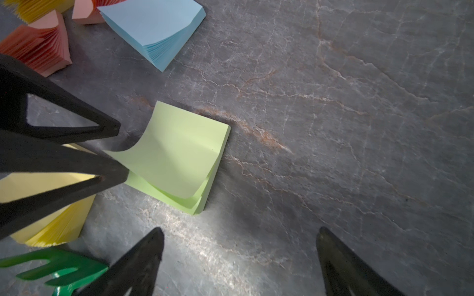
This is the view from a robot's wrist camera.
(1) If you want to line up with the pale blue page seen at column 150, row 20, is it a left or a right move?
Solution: left
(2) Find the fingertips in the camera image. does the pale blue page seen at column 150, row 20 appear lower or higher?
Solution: higher
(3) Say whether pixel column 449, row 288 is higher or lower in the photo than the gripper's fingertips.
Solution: lower
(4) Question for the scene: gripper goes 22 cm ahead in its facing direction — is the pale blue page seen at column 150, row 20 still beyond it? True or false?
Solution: false
